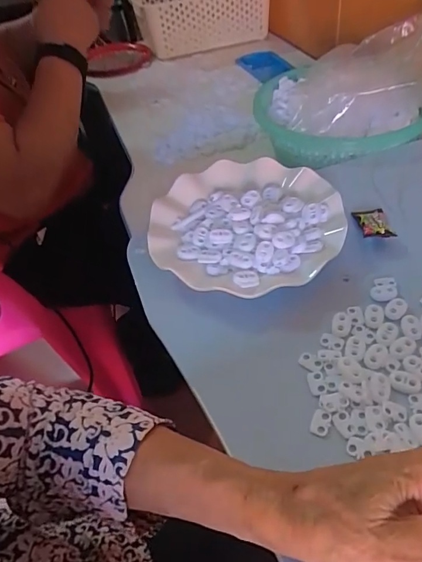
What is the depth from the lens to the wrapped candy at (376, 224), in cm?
41.5
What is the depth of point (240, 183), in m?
0.401
